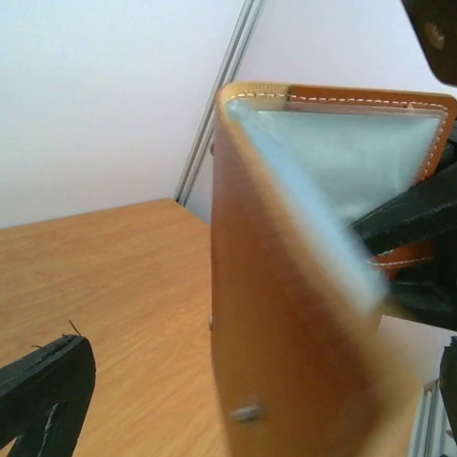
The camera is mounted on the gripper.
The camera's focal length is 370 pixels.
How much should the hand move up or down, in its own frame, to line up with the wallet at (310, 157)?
up by 4.3 centimetres
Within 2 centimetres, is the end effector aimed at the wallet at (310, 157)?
no
